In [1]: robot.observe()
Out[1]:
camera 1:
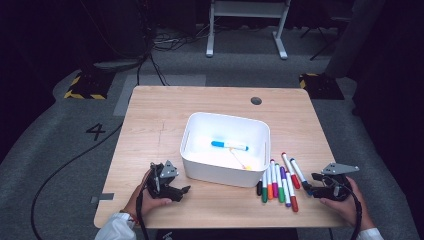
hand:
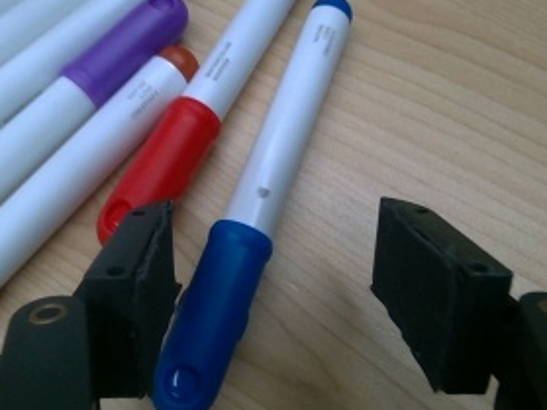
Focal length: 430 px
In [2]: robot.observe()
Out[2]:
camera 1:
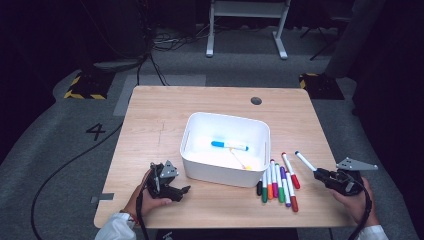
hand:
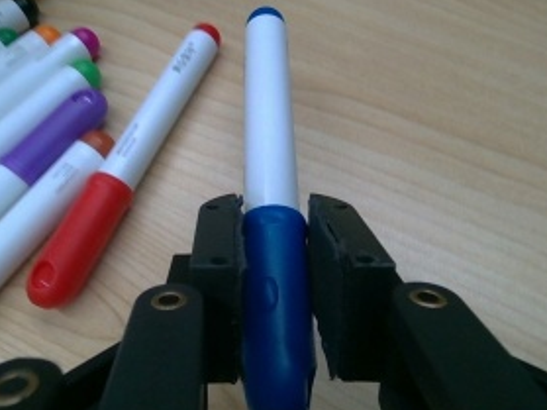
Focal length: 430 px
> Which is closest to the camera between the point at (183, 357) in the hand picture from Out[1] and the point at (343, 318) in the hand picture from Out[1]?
The point at (183, 357) in the hand picture from Out[1]
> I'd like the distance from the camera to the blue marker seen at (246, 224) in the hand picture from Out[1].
Approx. 11.1 cm
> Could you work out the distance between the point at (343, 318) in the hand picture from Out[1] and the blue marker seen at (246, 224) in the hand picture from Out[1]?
Approx. 3.7 cm
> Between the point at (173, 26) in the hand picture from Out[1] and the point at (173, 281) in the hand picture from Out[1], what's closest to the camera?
The point at (173, 281) in the hand picture from Out[1]
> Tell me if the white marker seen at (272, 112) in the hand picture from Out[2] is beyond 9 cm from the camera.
Yes
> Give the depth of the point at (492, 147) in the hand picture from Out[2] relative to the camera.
Approx. 17.7 cm
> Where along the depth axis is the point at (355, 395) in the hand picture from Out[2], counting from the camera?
Approx. 13.0 cm
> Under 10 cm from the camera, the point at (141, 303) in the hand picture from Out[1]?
Yes
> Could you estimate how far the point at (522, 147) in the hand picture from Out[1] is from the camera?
Approx. 14.3 cm
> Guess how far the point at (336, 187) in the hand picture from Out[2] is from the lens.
Approx. 16.5 cm
